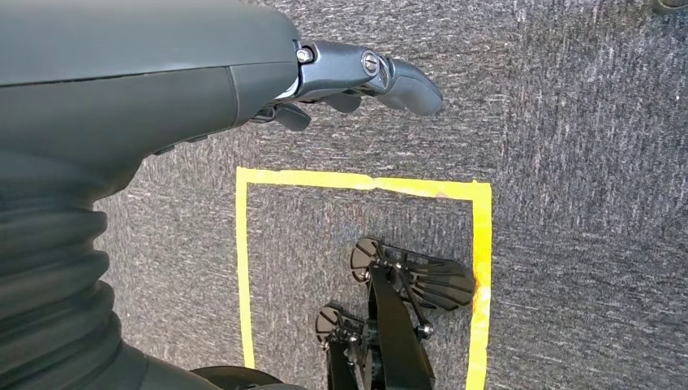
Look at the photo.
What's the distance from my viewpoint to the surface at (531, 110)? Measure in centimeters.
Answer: 61.6 cm
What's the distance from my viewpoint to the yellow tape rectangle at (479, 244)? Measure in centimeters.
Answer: 67.7 cm
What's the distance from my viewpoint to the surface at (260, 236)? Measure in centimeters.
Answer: 89.6 cm
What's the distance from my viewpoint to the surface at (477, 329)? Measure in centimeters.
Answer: 69.8 cm
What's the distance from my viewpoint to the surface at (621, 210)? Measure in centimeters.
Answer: 57.8 cm
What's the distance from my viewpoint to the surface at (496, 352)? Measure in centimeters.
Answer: 68.8 cm
